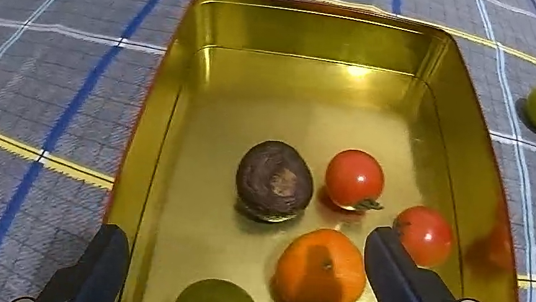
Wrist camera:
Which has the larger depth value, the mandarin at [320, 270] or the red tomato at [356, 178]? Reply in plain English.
The red tomato sits farther back.
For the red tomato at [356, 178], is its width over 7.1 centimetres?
no
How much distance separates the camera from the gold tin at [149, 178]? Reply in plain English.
The gold tin at [149, 178] sits about 19.8 centimetres away.
